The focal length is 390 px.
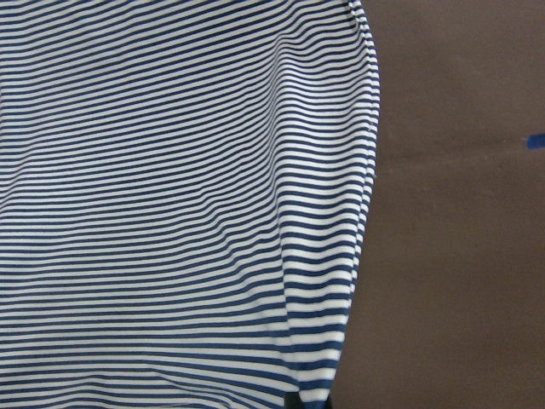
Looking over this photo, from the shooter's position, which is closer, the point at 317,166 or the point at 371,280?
the point at 317,166

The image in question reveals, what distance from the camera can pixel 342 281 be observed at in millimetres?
206

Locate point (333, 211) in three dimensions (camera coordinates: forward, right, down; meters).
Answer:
(0.233, 0.035, 0.005)

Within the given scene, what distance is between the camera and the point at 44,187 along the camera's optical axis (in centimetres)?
32.8

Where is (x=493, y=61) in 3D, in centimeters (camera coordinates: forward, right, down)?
(28.1, 15.7, -10.1)

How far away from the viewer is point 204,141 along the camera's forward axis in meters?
0.31

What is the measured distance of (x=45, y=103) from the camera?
354mm

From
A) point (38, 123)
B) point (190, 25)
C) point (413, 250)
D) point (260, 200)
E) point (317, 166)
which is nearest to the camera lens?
point (317, 166)

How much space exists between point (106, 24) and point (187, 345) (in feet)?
0.90

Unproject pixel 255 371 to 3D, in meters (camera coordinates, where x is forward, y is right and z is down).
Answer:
(0.236, -0.011, 0.100)

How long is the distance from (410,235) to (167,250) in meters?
0.18

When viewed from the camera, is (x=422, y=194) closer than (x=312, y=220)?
No

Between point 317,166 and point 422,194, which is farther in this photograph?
point 422,194

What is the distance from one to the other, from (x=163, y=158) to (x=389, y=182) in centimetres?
18.1

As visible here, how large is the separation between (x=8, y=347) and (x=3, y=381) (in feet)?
0.08

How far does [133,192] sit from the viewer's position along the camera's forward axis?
31.4cm

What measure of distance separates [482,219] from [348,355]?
5.62 inches

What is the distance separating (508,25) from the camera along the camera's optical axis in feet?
0.90

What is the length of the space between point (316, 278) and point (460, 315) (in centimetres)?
14.0

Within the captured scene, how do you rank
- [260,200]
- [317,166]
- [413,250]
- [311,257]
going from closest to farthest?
[311,257]
[317,166]
[260,200]
[413,250]

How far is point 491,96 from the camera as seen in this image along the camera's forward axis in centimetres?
28.6

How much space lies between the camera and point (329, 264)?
8.48 inches

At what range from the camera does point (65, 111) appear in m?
0.35
